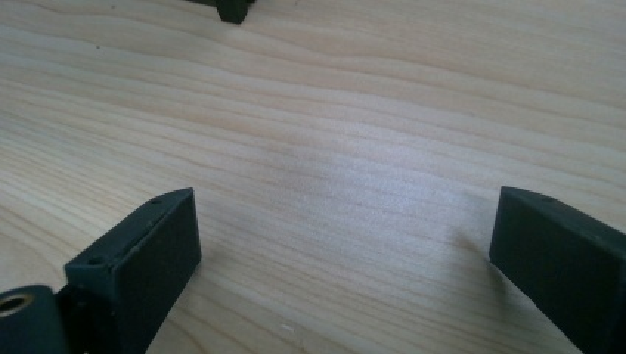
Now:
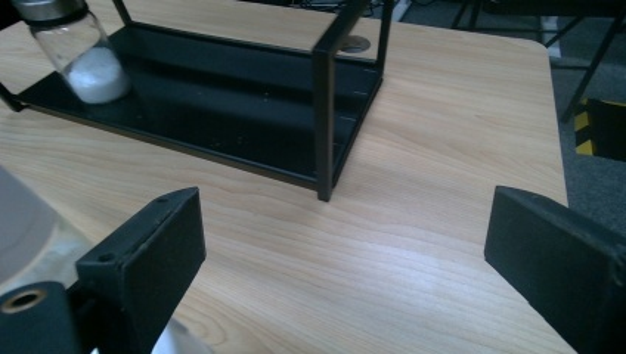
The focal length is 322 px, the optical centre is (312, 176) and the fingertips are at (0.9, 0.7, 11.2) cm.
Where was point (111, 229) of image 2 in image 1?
out of view
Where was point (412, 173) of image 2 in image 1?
out of view
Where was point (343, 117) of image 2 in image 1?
out of view
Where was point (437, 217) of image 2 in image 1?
[441, 44]
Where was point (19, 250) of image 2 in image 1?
out of view
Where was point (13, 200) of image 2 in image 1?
out of view
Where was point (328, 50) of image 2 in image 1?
out of view
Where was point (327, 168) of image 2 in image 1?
out of view
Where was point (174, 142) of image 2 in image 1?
out of view
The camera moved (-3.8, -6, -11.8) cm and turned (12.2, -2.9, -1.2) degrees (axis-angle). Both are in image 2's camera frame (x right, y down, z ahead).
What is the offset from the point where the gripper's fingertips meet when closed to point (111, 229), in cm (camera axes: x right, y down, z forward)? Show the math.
In image 1: out of view, so can't triangulate
Estimated depth ≈ 26.9 cm
Right of the camera = (x - centre x) · depth / focal length = (111 - 312) · 26.9 / 322 = -16.8 cm
Down from the camera = (y - centre y) · depth / focal length = (229 - 176) · 26.9 / 322 = 4.4 cm
Offset = (right, down, depth) - fingertips = (-16.8, 4.4, 26.9) - (0.9, 0.7, 11.2) = (-17.7, 3.7, 15.7) cm
Is that point where the fingertips would close? no
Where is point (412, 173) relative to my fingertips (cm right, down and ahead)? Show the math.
In image 1: out of view, so can't triangulate
Estimated depth ≈ 29.7 cm
Right of the camera = (x - centre x) · depth / focal length = (412 - 312) · 29.7 / 322 = 9.2 cm
Down from the camera = (y - centre y) · depth / focal length = (173 - 176) · 29.7 / 322 = -0.3 cm
Offset = (right, down, depth) - fingertips = (9.2, -0.3, 29.7) - (0.9, 0.7, 11.2) = (8.3, -1.0, 18.5) cm
Is that point where the fingertips would close? no
